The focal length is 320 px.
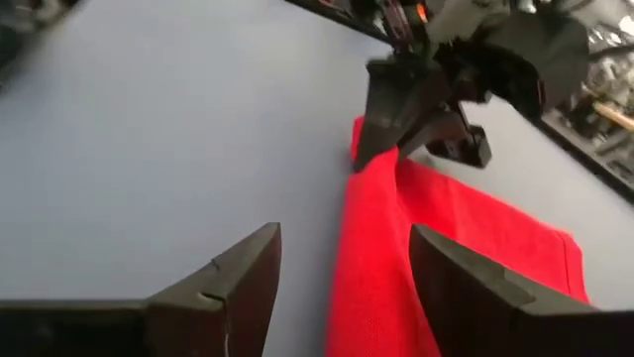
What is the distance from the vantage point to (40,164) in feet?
0.480

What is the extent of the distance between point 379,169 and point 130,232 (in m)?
0.135

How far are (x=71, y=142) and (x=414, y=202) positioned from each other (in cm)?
21.6

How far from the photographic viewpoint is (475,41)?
0.678 feet

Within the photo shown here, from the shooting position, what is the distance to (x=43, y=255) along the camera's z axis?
0.120 m

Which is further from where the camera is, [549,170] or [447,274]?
[549,170]

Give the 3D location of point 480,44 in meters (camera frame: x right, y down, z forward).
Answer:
(0.104, -0.087, 0.203)

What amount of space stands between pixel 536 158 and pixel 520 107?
313 millimetres

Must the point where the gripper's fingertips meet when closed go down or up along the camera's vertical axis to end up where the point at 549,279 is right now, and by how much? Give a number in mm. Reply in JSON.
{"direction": "down", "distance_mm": 52}

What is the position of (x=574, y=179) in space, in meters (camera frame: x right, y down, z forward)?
(0.371, -0.002, 0.460)

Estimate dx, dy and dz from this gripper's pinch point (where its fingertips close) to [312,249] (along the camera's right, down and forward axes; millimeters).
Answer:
(-12, 18, 64)

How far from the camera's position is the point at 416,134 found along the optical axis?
0.234 metres

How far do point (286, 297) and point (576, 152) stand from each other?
2.139ft

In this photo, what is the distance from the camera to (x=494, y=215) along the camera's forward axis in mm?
258

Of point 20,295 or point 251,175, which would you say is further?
point 251,175

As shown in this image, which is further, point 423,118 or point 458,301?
point 423,118

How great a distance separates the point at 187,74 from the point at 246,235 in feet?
0.512

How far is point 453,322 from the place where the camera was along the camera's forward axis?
80 millimetres

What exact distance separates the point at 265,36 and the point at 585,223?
423 mm

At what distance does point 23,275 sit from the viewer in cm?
11.3

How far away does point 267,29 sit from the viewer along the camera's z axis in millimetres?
410

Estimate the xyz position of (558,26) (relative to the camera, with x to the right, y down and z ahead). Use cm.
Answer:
(14.2, -9.1, 18.8)

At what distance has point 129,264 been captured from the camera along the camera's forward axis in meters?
0.130

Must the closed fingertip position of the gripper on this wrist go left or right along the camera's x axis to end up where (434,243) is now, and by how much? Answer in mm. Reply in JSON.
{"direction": "right", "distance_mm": 22}

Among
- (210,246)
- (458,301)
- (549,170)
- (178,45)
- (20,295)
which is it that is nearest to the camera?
(458,301)

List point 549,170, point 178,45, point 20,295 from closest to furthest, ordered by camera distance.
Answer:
point 20,295, point 178,45, point 549,170

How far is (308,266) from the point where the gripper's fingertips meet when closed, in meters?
0.062
